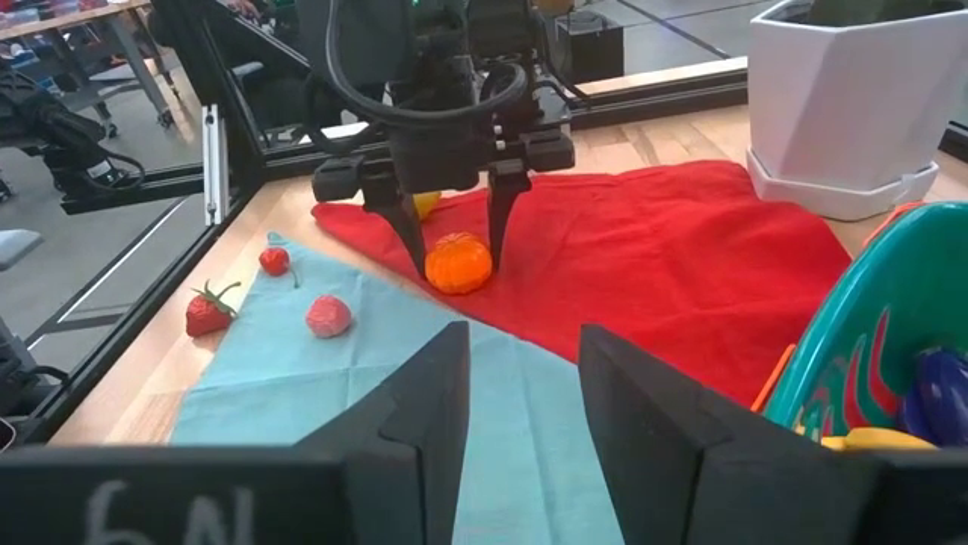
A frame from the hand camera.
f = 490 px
The basket or the orange, which one's closer? Tell me briefly. Out of the orange and the basket, closest to the camera is the basket.
Confirm or deny: the orange is wider than 20 millimeters. Reply YES or NO. YES
